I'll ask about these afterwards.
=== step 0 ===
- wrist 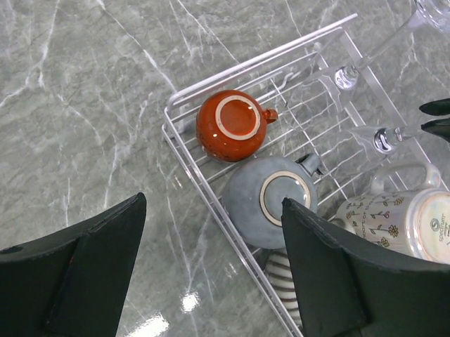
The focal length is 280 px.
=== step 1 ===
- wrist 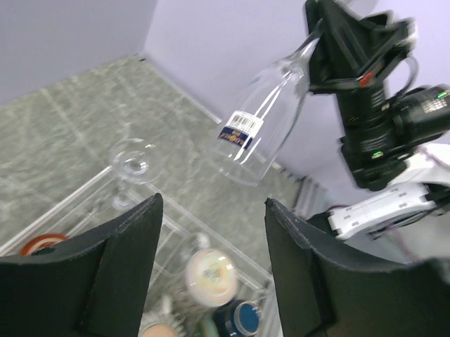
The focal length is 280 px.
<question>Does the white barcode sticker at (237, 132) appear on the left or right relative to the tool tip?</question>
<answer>Right</answer>
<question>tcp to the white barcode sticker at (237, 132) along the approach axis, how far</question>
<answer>6.6 cm</answer>
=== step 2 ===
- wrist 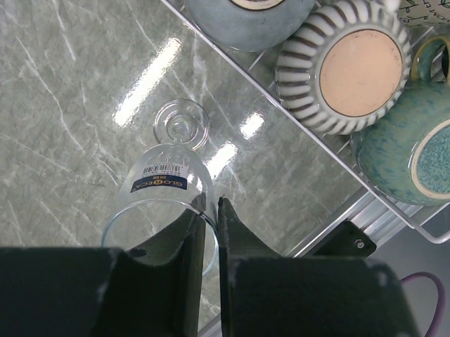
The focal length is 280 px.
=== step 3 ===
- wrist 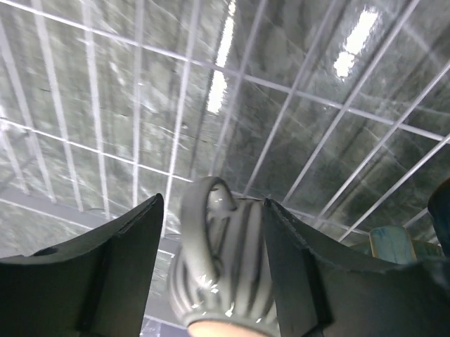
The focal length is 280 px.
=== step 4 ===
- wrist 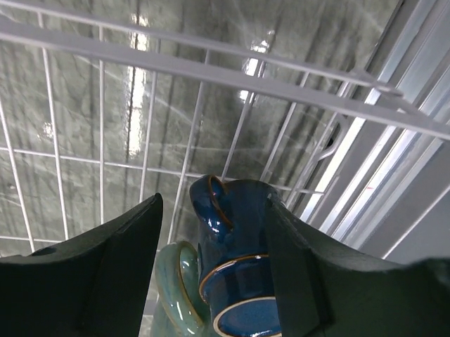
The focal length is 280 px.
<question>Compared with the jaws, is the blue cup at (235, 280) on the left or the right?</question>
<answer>Right</answer>
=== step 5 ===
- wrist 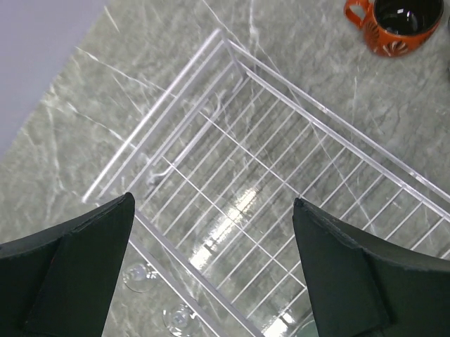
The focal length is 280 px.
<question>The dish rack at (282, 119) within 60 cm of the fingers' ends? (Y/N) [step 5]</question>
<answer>Y</answer>
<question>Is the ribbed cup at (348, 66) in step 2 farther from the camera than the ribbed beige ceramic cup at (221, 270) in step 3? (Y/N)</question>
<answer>Y</answer>
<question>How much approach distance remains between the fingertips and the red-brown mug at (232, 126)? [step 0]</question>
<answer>14.1 cm</answer>
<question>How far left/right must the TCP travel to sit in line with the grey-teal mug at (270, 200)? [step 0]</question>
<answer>Right by 4.9 cm</answer>
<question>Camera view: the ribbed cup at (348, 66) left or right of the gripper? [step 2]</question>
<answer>Right</answer>
